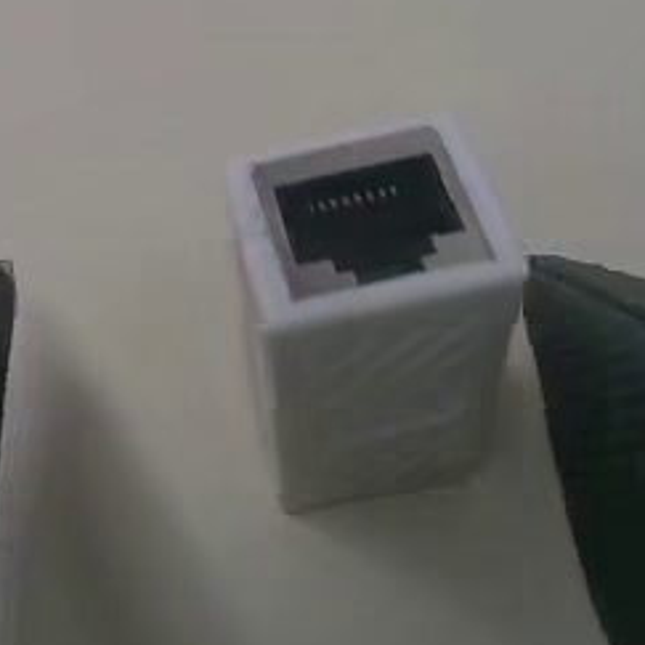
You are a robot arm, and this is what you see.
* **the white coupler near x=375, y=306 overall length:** 35 mm
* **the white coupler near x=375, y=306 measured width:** 22 mm
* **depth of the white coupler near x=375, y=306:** 84 mm
